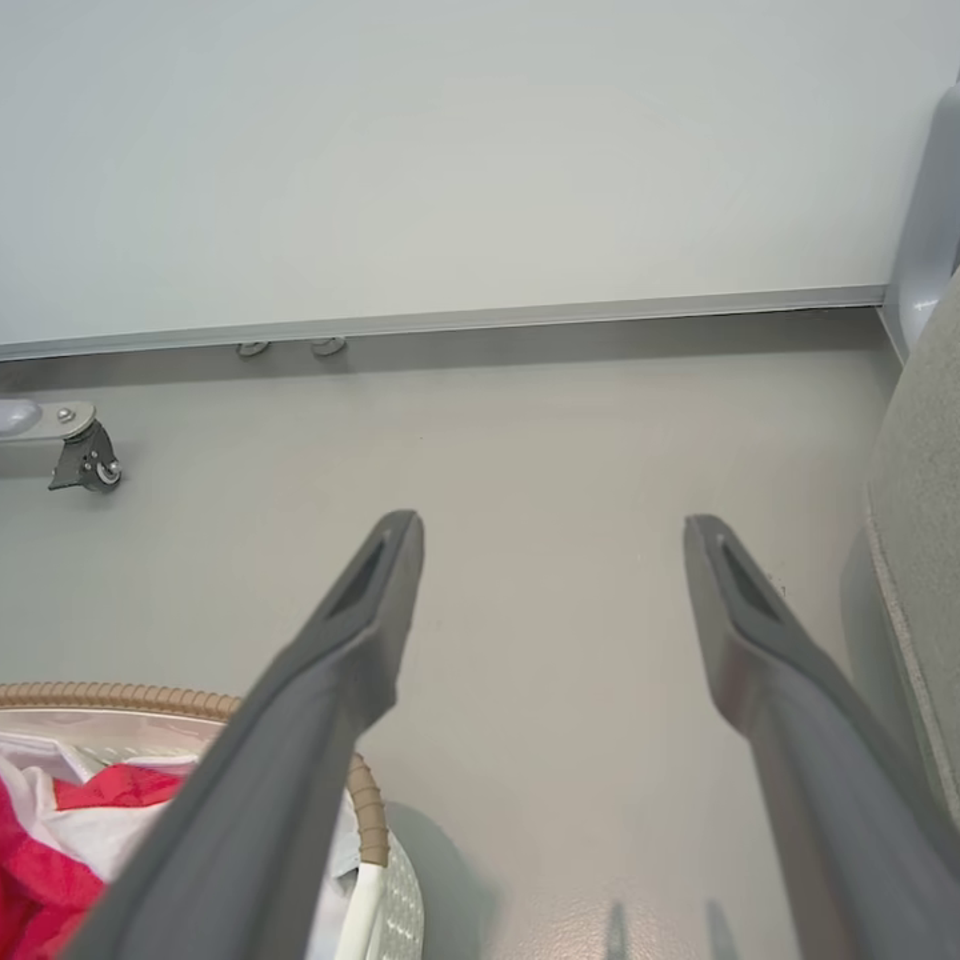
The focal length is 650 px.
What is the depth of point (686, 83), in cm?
44.7
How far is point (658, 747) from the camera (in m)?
0.395
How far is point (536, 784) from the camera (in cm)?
39.1
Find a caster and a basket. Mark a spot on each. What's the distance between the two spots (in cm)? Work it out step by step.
Caster: pixel (87, 468), depth ≈ 58.8 cm
Basket: pixel (123, 722), depth ≈ 31.5 cm
Difference in the image plane ≈ 24.0 cm
Depth difference = 58.8 − 31.5 = 27.3 cm
Distance = √(difference in the image plane² + depth difference²) = √(24.0² + 27.3²) = 36.3 cm
